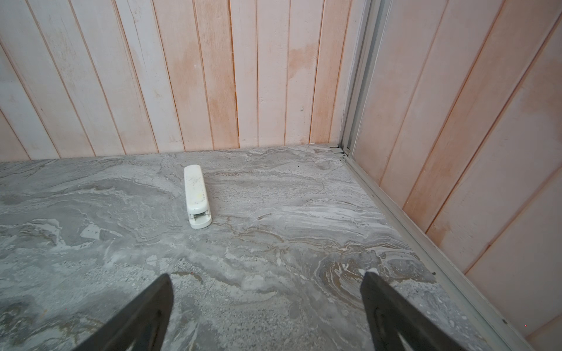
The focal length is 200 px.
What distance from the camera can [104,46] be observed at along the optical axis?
377 mm

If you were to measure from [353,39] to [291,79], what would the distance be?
0.15m

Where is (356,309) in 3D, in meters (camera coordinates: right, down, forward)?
(0.087, 0.126, 0.194)

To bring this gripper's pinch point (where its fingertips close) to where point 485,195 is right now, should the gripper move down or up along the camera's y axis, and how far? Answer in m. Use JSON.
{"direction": "up", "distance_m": 0.023}

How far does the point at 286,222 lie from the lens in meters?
0.29

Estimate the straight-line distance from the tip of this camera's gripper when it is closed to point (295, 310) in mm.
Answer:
127

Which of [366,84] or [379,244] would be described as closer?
[379,244]

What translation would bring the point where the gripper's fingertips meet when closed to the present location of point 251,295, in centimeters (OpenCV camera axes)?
(-2.0, 6.9, 10.9)

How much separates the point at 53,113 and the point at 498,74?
759mm

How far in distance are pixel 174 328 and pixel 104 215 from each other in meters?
0.21

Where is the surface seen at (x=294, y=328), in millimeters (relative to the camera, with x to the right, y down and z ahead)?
(23, 134, 181)

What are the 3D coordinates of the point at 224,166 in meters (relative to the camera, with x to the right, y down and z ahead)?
(-0.095, -0.013, 0.409)

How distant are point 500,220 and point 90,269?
1.598 ft

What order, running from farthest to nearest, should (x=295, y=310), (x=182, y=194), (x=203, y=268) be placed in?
1. (x=182, y=194)
2. (x=203, y=268)
3. (x=295, y=310)

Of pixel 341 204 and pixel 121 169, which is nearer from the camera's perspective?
pixel 341 204

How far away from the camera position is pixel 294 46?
0.41m

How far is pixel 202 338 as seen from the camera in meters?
0.17

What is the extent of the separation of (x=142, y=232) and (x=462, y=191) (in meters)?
0.45

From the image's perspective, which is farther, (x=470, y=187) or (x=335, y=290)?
(x=470, y=187)

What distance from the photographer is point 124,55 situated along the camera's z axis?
0.39m

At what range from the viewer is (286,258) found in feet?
0.78

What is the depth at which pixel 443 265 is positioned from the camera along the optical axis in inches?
10.62

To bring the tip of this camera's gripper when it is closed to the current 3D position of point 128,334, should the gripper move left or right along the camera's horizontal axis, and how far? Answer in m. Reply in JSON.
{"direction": "left", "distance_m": 0.048}

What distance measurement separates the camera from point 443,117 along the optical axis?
0.30 meters

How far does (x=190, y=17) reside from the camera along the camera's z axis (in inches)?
14.58

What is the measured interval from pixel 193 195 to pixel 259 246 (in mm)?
111

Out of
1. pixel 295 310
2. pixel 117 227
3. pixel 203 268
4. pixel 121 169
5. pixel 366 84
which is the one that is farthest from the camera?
pixel 366 84
